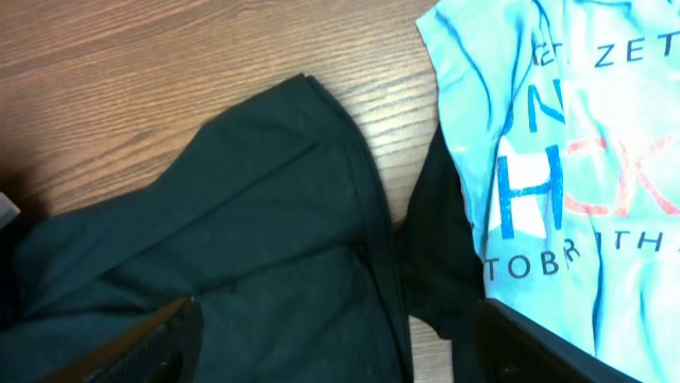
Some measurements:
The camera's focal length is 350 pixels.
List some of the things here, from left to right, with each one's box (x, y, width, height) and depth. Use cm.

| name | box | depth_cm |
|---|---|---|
| black folded cloth | [0, 76, 413, 307] | 30.1 |
| light blue printed shirt | [418, 0, 262, 382] | 23.3 |

